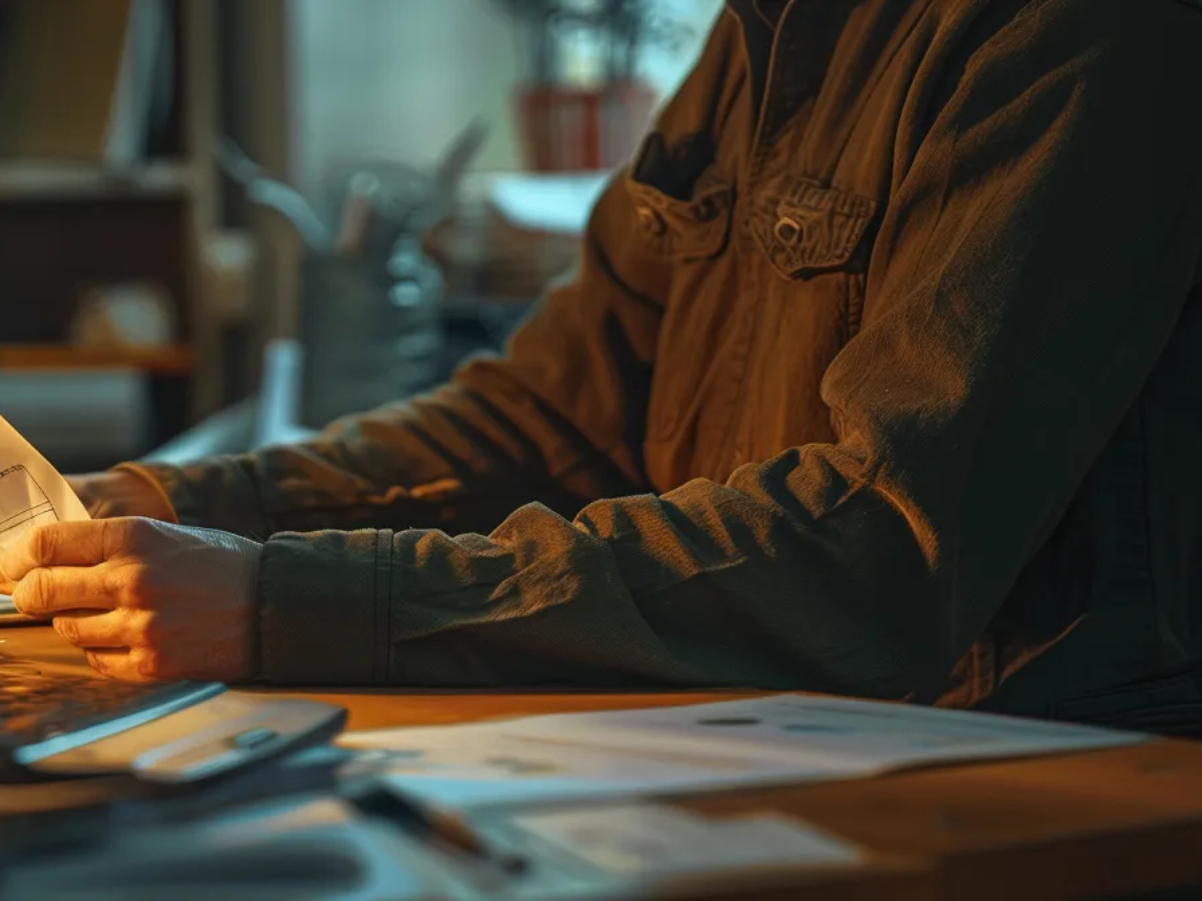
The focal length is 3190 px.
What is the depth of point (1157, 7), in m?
1.42
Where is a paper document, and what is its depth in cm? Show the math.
Pixel: (696, 746)
Edges: (349, 746), (1143, 739)
Size in the image = √((1143 − 349)² + (746 − 739)²) = 794 px
True size ≈ 29.5 cm
Depth = focal length × true size / size in the image = 3190 × 29.5 / 794 = 118.5 cm
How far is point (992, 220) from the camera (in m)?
1.40
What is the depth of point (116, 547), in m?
1.37
